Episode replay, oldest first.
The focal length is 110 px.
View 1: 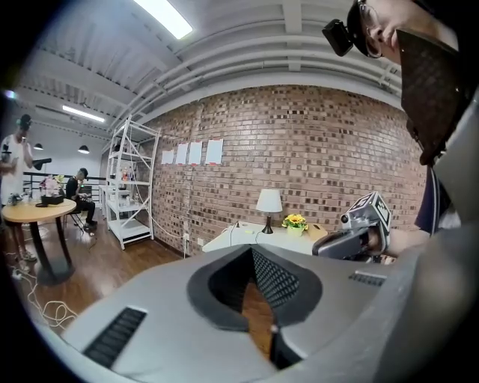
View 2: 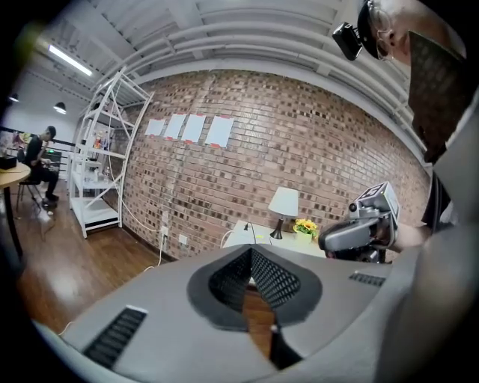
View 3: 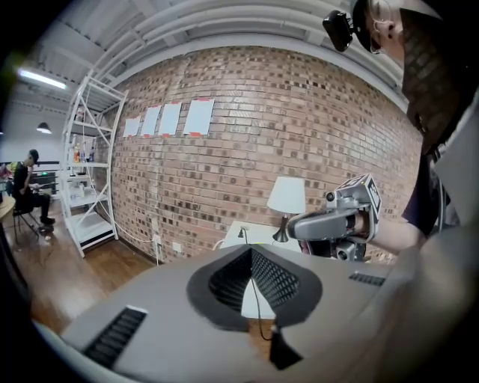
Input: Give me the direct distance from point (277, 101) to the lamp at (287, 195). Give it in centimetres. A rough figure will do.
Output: 69
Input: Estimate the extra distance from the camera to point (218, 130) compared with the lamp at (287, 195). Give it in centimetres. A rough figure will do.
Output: 22
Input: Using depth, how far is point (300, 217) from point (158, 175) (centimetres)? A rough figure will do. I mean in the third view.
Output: 107
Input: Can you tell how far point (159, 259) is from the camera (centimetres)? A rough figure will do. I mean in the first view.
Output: 116
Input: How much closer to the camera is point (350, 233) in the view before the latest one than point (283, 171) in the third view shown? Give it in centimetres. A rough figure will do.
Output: 63
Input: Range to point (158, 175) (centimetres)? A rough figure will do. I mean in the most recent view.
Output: 81
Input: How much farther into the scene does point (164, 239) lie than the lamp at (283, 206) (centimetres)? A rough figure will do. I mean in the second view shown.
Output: 31
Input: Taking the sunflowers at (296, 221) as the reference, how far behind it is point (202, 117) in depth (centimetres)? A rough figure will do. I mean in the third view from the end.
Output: 50
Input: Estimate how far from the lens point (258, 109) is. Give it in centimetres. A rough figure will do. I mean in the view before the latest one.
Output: 94
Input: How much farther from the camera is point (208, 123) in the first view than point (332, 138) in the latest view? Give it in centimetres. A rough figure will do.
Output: 59
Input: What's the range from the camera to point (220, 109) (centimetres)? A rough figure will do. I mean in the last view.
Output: 72
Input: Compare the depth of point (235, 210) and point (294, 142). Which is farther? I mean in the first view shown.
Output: point (235, 210)
